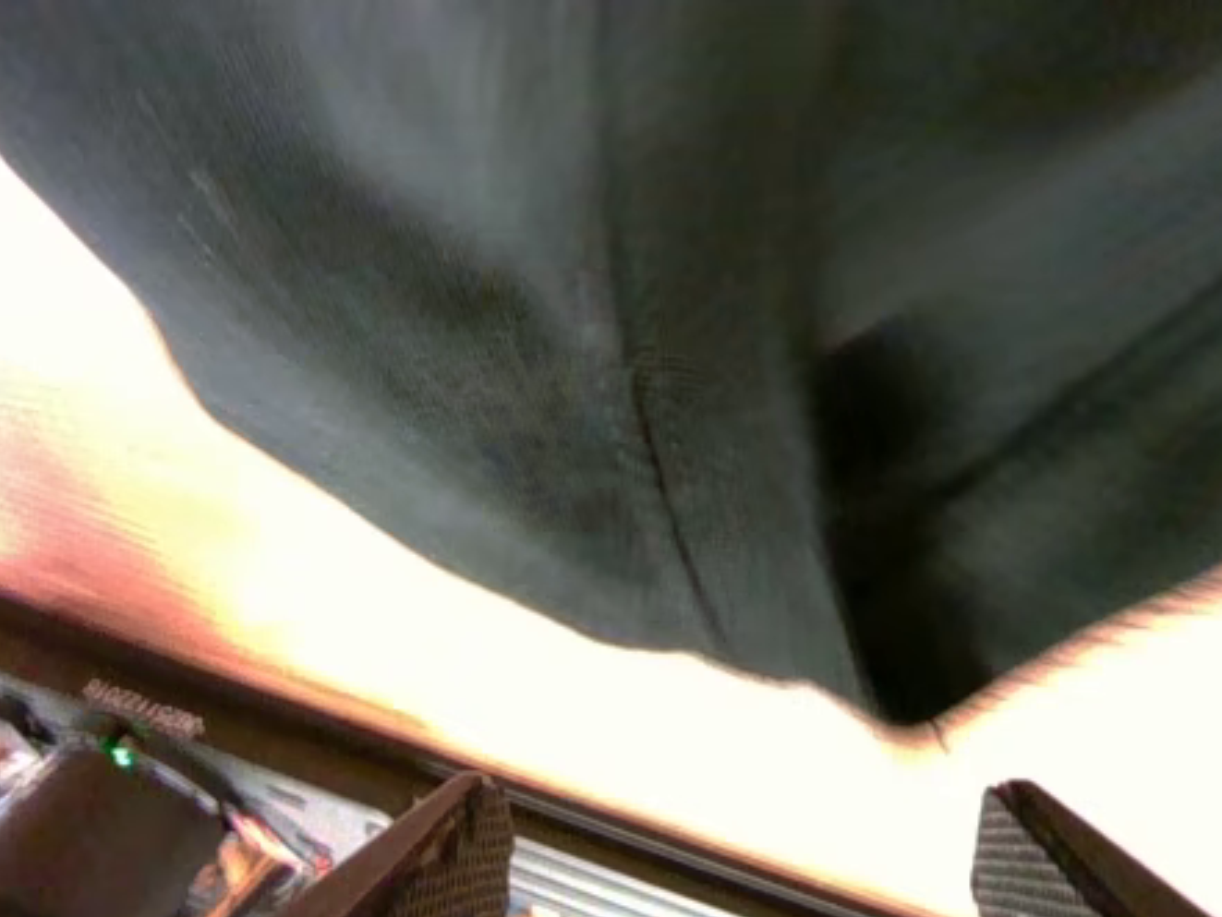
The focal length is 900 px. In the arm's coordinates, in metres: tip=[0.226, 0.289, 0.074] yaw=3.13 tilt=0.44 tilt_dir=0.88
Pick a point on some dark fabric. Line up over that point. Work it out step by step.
Dark fabric: pixel (824, 328)
Spot straight below the gripper: (878, 382)
Error right in the picture ≈ -0.010 m
Error up in the picture ≈ 0.009 m
Picture right, in the arm's axes = (cos(yaw), sin(yaw)) = (cos(3.13), sin(3.13)) = (-1.000, 0.012)
Picture up, in the arm's axes = (-sin(yaw), cos(yaw)) = (-0.012, -1.000)
Move = error right · picture right + error up · picture up = -0.010 · (-1.000, 0.012) + 0.009 · (-0.012, -1.000) = (0.010, -0.009) m
Target = tip + move = (0.226, 0.289) + (0.010, -0.009) = (0.236, 0.280) m
Distance to move = √(0.010² + (-0.009)²) = 0.013 m
Lined up already (within 0.02 m)? 0.013 < 0.02, so yes
